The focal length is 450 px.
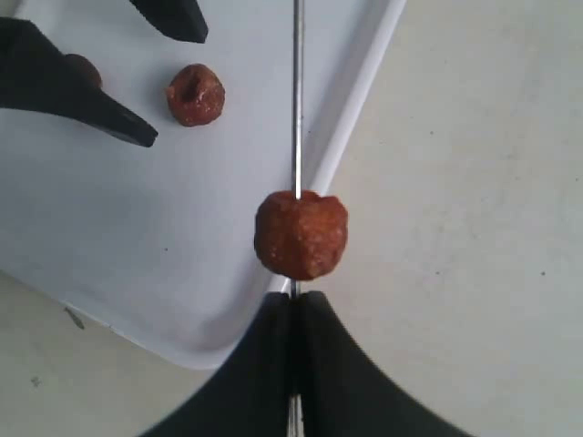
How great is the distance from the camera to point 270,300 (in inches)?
4.33

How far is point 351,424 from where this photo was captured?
0.06 metres

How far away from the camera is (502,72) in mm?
183

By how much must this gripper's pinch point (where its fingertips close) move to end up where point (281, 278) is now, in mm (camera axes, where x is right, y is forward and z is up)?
(-5, 57, 3)

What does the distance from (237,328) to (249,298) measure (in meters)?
0.01

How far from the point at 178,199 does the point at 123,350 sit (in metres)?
0.07

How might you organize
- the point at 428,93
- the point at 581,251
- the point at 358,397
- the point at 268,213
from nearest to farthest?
1. the point at 358,397
2. the point at 268,213
3. the point at 581,251
4. the point at 428,93

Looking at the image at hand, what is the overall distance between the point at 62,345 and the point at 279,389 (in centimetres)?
16.8

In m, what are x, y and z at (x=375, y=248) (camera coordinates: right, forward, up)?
(0.034, 0.180, -0.019)

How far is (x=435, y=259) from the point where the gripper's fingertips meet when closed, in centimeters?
7.8

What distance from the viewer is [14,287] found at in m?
0.22

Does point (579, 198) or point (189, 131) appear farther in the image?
point (189, 131)

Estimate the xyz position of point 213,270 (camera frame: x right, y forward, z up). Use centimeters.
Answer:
(-3.3, 19.3, -3.0)

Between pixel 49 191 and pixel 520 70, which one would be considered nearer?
pixel 520 70

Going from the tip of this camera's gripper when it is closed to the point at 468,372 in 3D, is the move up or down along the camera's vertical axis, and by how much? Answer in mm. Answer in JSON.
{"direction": "down", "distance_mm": 28}

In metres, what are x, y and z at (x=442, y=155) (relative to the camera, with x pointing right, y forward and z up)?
(0.061, 0.182, 0.019)

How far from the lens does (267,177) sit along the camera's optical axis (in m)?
0.20

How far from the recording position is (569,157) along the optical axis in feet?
0.56

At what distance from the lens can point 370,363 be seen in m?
0.08

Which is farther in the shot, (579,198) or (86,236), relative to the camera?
(86,236)

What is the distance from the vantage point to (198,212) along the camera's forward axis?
20.0 cm

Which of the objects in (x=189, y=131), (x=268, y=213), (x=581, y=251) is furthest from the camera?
(x=189, y=131)

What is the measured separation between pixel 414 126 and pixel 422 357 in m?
0.09

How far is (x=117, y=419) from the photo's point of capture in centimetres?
19.1

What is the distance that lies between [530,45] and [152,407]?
214mm

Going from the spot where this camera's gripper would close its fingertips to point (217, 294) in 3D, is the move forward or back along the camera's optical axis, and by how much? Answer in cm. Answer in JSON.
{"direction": "forward", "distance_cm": 7.0}

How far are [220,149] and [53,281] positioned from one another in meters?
0.10
